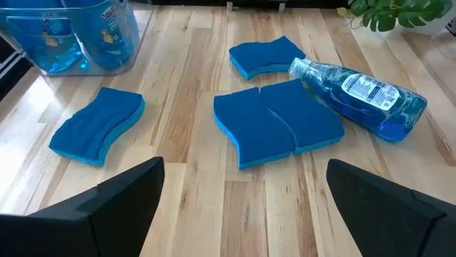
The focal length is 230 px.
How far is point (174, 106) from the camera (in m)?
0.316
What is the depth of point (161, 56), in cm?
38.3
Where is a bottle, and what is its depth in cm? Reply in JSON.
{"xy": [379, 104], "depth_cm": 26.2}
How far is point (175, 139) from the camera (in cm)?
28.3
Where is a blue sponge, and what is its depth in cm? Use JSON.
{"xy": [83, 139], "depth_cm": 26.4}
